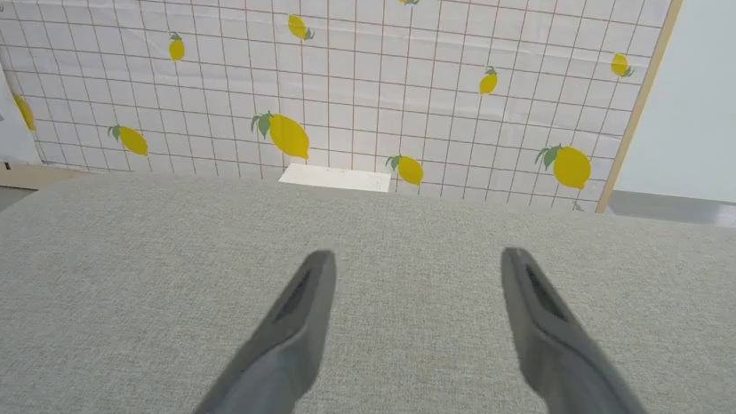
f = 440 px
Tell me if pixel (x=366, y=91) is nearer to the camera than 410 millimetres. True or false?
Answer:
False
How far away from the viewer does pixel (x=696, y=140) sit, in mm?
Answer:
I'd say 1013 millimetres.
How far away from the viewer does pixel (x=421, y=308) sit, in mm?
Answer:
That's 276 millimetres.
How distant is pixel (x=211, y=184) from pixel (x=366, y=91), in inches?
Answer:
Looks like 20.2 inches.
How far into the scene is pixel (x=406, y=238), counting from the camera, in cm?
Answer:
Approximately 35.2 centimetres.
